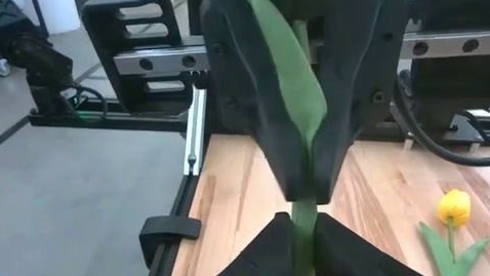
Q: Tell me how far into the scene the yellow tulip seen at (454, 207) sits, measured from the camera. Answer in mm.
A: 369 mm
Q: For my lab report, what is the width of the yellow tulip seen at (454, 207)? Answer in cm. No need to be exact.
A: 3 cm
